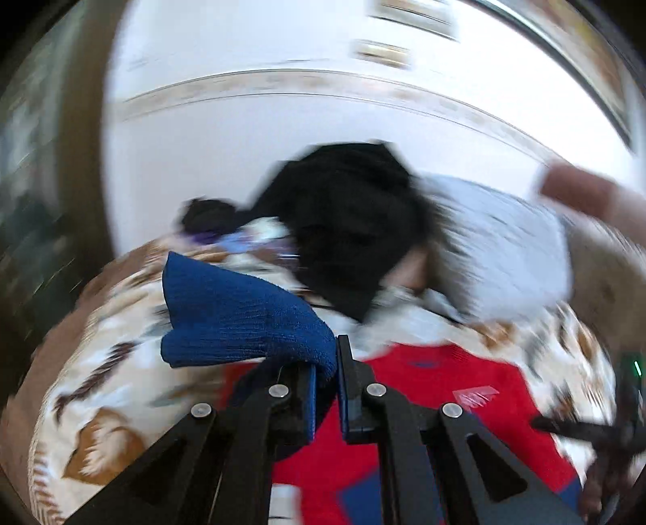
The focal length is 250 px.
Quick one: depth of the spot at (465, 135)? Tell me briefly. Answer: It's roughly 69.4 cm from the lens.
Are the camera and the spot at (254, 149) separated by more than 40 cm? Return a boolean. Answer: true
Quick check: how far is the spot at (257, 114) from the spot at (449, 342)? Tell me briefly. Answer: They're about 85.2 cm apart.
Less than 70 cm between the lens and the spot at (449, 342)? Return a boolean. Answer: true
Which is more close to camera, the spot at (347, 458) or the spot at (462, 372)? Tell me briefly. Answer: That's the spot at (347, 458).
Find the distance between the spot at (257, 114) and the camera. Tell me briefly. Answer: About 67.8 cm.
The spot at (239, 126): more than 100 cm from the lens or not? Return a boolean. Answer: false
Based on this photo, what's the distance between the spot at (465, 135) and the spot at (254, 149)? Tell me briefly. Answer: approx 76.8 cm
